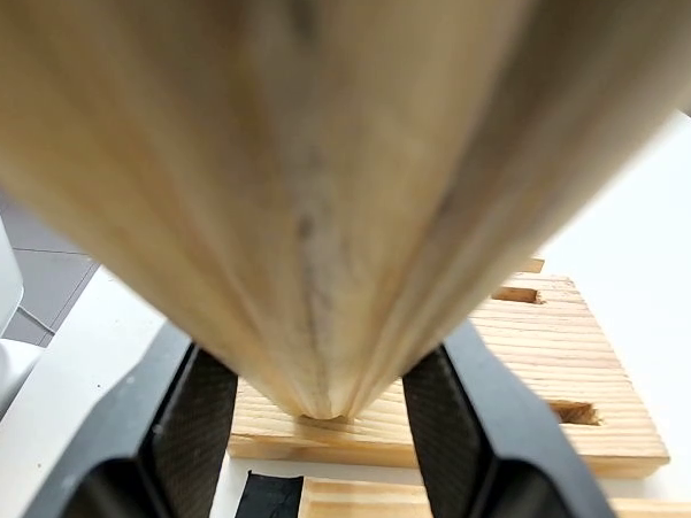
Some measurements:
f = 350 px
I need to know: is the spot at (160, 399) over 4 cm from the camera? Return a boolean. True
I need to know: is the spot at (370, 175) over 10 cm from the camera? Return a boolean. False
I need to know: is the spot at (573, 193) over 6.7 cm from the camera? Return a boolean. False
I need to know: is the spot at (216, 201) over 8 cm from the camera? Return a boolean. False
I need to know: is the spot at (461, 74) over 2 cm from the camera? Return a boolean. True
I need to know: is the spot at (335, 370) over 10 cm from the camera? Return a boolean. False
